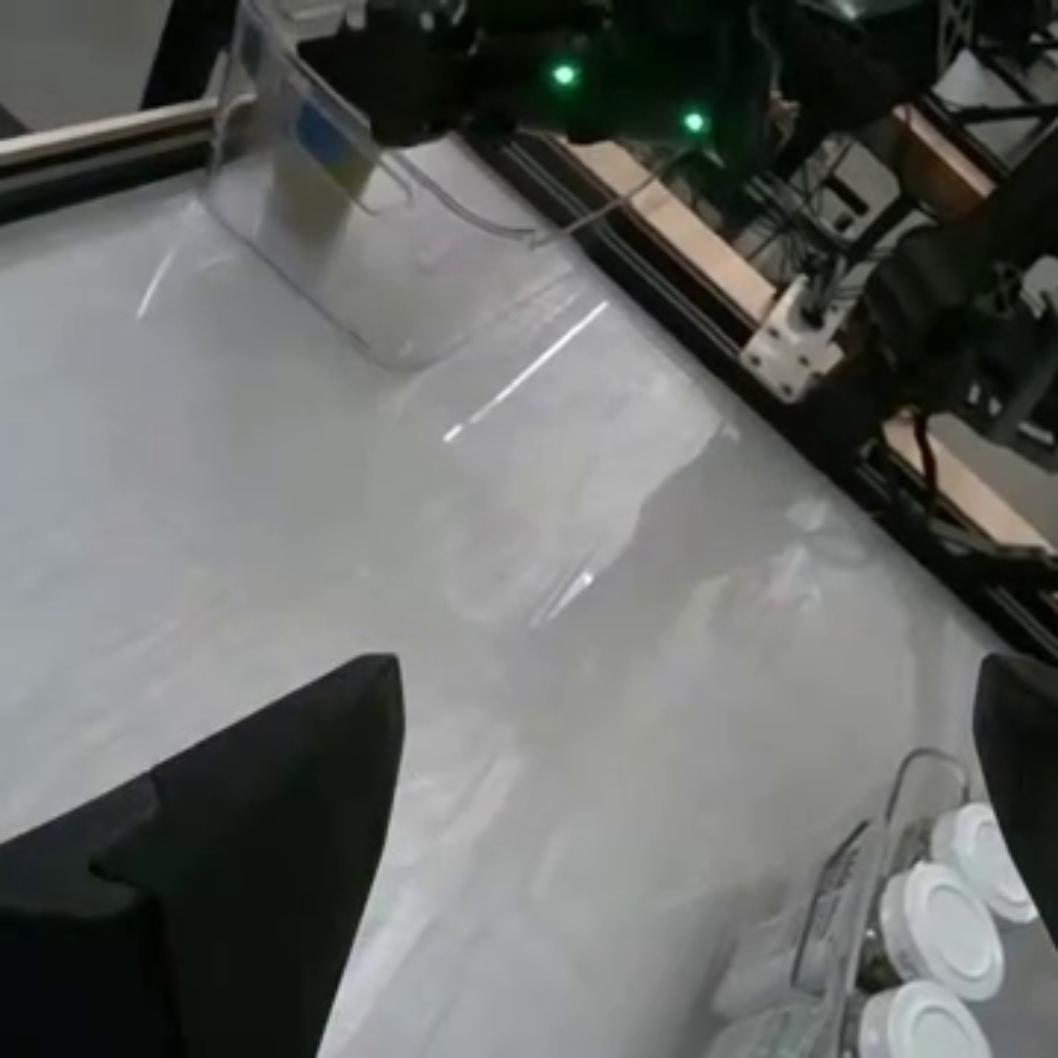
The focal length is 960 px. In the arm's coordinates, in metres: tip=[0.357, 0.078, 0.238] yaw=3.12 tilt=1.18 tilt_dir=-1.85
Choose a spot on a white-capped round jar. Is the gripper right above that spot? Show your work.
White-capped round jar: pixel (968, 836)
Where the gripper would land: below the image
Gap right in the image: about 0.229 m
Gap up in the image: about 0.099 m
Image right, in the arm's axes = (cos(yaw), sin(yaw)) = (cos(3.12), sin(3.12)) = (-1.000, 0.022)
Image up, in the arm's axes = (-sin(yaw), cos(yaw)) = (-0.022, -1.000)
Move = gap right * image right + gap up * image up = 0.229 * (-1.000, 0.022) + 0.099 * (-0.022, -1.000) = (-0.231, -0.094) m
Target = tip + move = (0.357, 0.078) + (-0.231, -0.094) = (0.126, -0.016) m
Length of the move = sqrt((-0.231)^2 + (-0.094)^2) = 0.249 m
Lined up (within 0.02 m)? 0.249 >= 0.02, so no
